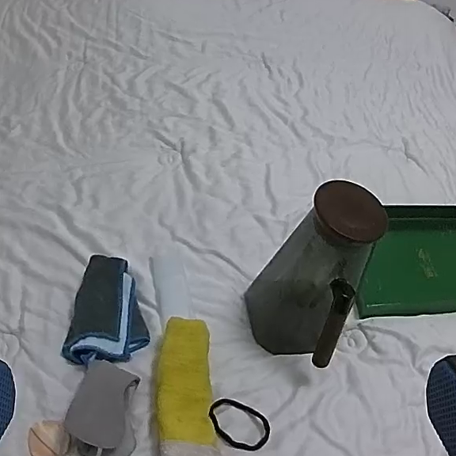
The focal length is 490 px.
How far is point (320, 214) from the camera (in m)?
0.490
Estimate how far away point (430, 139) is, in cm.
100.5
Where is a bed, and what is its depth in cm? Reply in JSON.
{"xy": [214, 100], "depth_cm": 104.5}
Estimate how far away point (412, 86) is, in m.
1.182
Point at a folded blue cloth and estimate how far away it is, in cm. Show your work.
Position in the image: (105, 313)
Endpoints: (73, 305), (146, 323)
Apparent size = √((146 − 73)² + (323 − 305)²) = 75 px
True size ≈ 9.5 cm
Depth = focal length × true size ÷ apparent size = 490 × 9.5 ÷ 75 = 62.1 cm
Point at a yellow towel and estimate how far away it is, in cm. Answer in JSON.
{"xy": [183, 385], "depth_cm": 53.4}
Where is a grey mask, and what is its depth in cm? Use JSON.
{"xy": [100, 404], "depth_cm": 49.6}
